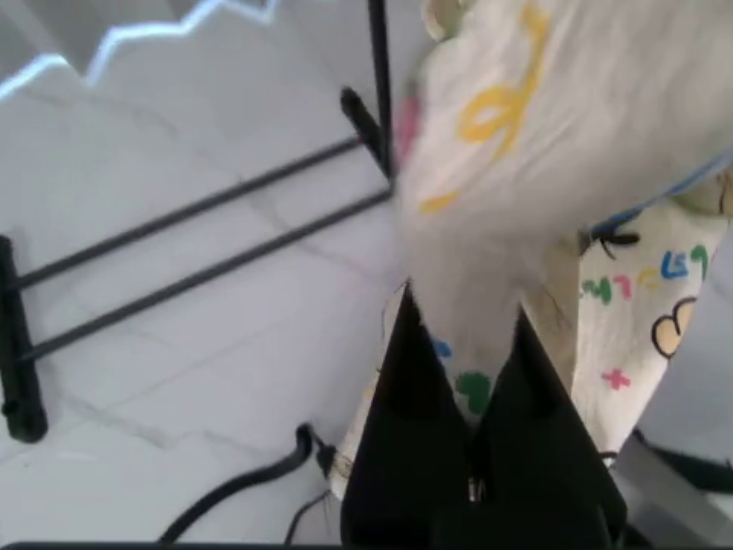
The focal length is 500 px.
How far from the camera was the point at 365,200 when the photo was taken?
3.070ft

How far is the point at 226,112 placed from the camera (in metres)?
1.070

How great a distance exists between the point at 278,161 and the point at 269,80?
0.739ft

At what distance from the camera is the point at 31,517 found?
76.7 centimetres

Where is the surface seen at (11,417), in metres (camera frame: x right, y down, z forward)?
(-0.534, 0.216, 0.791)

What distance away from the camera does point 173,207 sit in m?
0.977

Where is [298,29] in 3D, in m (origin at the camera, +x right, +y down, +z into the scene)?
(-0.155, -0.567, 1.163)

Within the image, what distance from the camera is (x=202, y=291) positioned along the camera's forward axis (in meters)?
0.893

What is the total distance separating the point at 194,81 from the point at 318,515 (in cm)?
91.4

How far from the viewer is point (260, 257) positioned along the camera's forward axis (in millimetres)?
910

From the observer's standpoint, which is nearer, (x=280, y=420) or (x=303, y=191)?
(x=280, y=420)

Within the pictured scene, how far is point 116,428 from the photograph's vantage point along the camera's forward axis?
0.807 meters

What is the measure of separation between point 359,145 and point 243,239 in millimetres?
292

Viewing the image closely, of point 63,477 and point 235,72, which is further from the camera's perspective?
point 235,72

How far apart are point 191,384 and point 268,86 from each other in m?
0.647

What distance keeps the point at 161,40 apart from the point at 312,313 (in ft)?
2.543

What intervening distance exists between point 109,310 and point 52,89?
0.572 metres

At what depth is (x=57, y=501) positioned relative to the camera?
0.772m

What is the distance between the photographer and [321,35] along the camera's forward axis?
1.152 metres

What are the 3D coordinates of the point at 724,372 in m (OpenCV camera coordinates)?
(0.587, 0.160, 0.761)

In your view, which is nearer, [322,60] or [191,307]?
[191,307]
